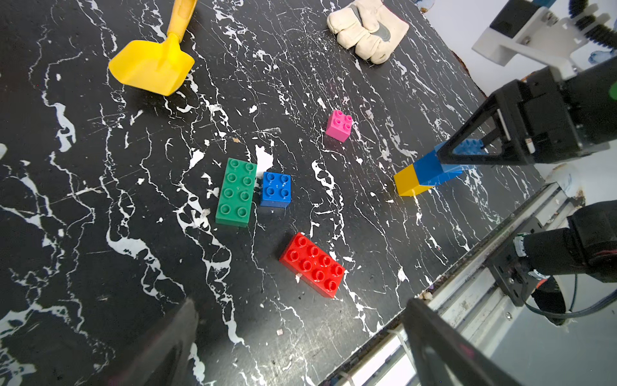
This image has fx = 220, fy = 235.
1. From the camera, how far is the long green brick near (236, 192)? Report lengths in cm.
The long green brick near (236, 192) sits about 21.8 cm away.
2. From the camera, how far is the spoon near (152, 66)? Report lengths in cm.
The spoon near (152, 66) sits about 24.9 cm away.
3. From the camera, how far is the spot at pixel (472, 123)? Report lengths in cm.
The spot at pixel (472, 123) sits about 20.6 cm away.
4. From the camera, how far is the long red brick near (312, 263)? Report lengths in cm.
The long red brick near (312, 263) sits about 21.9 cm away.
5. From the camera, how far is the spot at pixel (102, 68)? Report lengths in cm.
The spot at pixel (102, 68) sits about 23.6 cm away.
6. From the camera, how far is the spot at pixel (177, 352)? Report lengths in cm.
The spot at pixel (177, 352) sits about 8.3 cm away.
